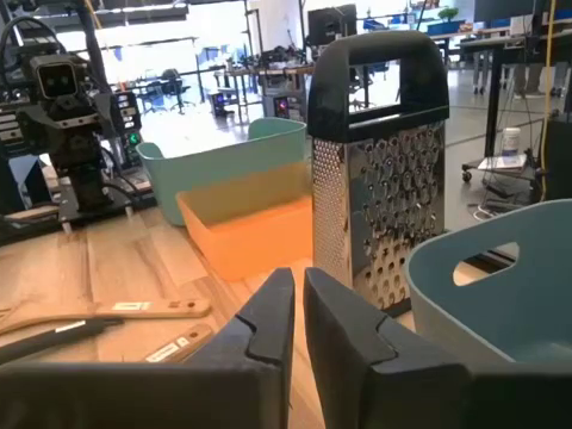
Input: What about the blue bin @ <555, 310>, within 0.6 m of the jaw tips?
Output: Yes.
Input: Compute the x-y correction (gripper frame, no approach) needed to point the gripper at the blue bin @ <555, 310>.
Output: 0.207 m right / 0.111 m down.
